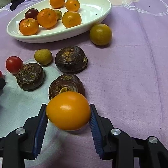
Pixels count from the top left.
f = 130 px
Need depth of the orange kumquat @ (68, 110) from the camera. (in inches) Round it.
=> 4 in
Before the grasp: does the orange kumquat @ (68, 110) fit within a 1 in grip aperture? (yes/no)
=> no
